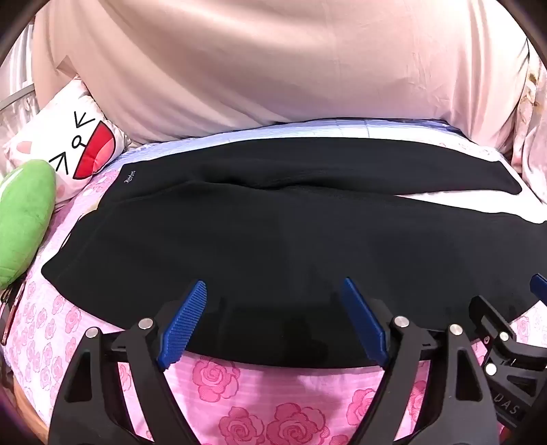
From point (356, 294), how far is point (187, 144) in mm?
539

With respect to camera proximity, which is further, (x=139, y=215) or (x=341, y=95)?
(x=341, y=95)

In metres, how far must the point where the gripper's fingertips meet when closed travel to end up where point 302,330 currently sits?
0.051

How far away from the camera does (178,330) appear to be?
0.075 meters

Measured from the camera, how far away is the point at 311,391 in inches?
4.10

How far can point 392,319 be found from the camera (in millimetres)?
72

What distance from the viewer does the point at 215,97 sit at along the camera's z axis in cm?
41.6

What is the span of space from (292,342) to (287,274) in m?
0.062

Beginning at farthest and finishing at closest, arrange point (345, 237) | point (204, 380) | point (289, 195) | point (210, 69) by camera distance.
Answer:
point (210, 69)
point (289, 195)
point (345, 237)
point (204, 380)

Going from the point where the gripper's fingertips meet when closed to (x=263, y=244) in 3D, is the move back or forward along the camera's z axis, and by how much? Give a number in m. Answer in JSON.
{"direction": "forward", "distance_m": 0.077}

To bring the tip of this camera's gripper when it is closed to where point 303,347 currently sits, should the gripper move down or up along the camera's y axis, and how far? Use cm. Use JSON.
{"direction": "down", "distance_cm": 5.4}

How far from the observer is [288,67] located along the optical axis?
1.077 feet

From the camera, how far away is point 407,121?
1.447 feet

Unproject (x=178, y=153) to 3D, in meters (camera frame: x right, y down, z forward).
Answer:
(-0.199, -0.146, 0.396)

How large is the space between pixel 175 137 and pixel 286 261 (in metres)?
0.531

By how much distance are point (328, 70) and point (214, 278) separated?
1.356 feet

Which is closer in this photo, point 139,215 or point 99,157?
point 139,215

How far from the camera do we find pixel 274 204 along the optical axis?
24.5 cm

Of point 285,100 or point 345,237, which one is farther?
point 285,100

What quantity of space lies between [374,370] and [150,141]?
725 mm

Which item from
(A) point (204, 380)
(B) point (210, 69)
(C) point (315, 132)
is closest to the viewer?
(A) point (204, 380)

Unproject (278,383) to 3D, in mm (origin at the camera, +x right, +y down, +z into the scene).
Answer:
(4, 108, 111)

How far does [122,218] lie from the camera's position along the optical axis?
26.6 cm

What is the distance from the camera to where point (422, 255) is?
0.169 meters

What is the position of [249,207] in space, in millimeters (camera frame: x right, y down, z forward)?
(-27, -18, 244)

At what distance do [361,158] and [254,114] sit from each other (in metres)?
0.291

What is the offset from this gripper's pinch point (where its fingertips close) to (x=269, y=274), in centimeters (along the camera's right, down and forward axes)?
(-0.2, 1.0, 5.1)
